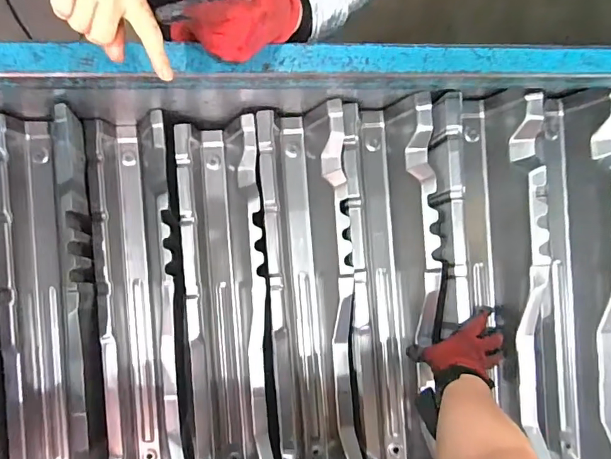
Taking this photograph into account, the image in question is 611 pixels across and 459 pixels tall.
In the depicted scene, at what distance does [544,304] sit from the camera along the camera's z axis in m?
0.686

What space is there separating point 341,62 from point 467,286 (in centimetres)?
36.3

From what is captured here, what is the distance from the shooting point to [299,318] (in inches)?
28.74

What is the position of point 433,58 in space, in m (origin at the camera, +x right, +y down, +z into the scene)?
(0.156, -0.206, 0.595)

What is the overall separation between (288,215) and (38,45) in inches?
15.50

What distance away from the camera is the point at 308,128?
769mm

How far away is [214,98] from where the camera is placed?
0.755m

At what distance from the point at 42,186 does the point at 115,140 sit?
135mm

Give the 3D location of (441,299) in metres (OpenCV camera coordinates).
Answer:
(0.214, 0.114, 0.716)

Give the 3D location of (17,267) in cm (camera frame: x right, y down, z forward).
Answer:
(-43.5, 6.0, 67.0)

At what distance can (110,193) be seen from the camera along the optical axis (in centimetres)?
74.0

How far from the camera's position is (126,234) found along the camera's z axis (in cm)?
74.2

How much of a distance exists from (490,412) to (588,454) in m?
0.395

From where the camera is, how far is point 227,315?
742mm

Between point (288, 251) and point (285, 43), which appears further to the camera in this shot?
point (288, 251)

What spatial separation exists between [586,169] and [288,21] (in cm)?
50.7

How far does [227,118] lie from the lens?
76.7 centimetres

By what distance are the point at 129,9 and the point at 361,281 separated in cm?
46.1

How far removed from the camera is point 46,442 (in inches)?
25.90

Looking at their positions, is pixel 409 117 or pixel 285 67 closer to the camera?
pixel 285 67
